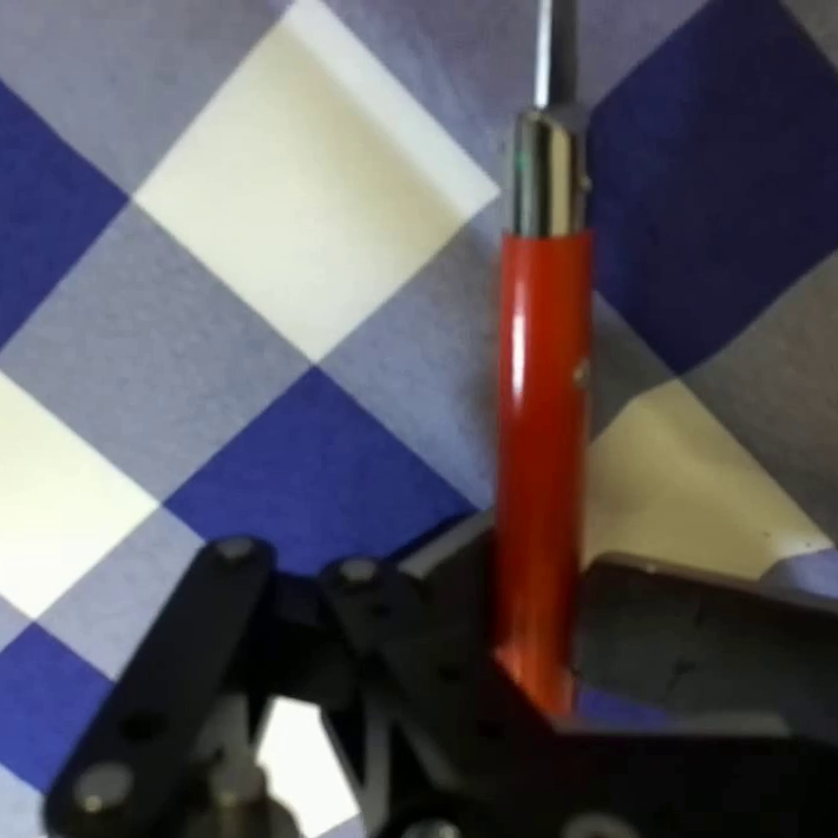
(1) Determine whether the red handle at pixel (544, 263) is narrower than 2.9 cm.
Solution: Yes.
